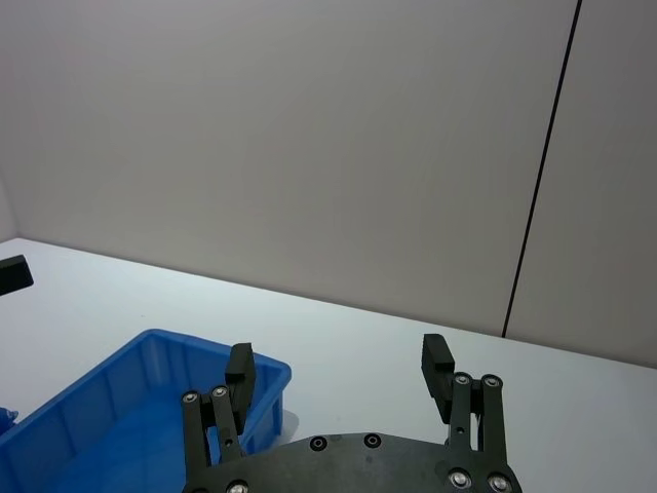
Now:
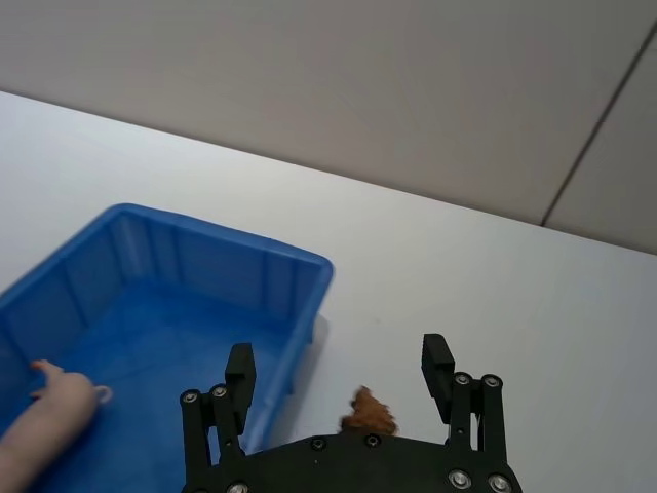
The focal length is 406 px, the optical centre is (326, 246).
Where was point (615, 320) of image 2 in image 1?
[558, 417]
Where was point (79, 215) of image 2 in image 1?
[125, 340]
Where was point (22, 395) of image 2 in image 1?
[64, 470]
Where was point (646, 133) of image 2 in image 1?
[559, 255]
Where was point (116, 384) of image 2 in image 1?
[130, 464]
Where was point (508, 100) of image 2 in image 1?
[446, 237]
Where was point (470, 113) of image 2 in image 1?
[420, 249]
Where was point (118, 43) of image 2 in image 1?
[167, 215]
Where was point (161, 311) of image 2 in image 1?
[172, 411]
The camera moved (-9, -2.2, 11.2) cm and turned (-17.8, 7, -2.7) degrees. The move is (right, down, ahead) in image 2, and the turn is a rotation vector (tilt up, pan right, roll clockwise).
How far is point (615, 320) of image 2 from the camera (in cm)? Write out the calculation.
Same point in image 1: (558, 417)
Lens distortion: small
Corrected for the turn = (558, 417) rotated by (17.8, -7, 2.7) degrees = (477, 285)
Shift in x = 477 − 615 = -138 px
Pixels from centre = 477 − 326 = 151 px
Depth = (focal length × move right − pixels from centre × move ahead) ÷ shift = (406 × (-9) − 151 × 11.2) ÷ (-138) = (-3654 − 1691.2) ÷ (-138) = -5345.2 ÷ (-138) = 38.7 cm
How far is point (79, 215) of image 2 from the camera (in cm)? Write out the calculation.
Same point in image 1: (125, 340)
Lens distortion: small
Corrected for the turn = (125, 340) rotated by (17.8, -7, 2.7) degrees = (62, 203)
Shift in x = 62 − 79 = -17 px
Pixels from centre = 62 − 326 = -264 px
Depth = (focal length × move right − pixels from centre × move ahead) ÷ shift = (406 × (-9) − (-264) × 11.2) ÷ (-17) = (-3654 − (-2956.8)) ÷ (-17) = -697.2 ÷ (-17) = 41.0 cm
